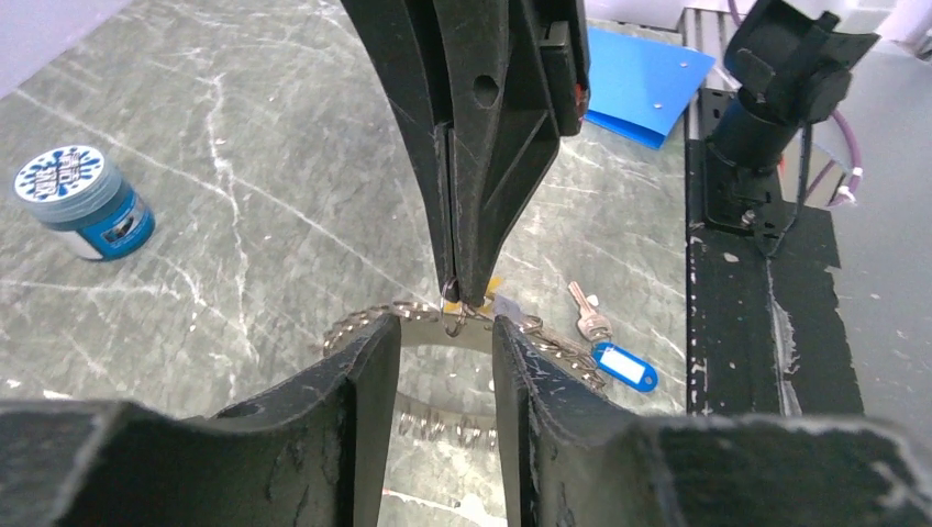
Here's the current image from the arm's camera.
When listing objects in order starting from the image's left edge, does the blue-tagged key near (619, 362) come before or after the gripper? after
To approach the blue-tagged key near (619, 362) from the side facing the blue jar near (73, 191), do I come in from the left or right, in the camera view? left
If the screen darkens row by row starting at the top, which of the blue jar near (73, 191) or the blue-tagged key near (619, 362) goes dark first? the blue jar
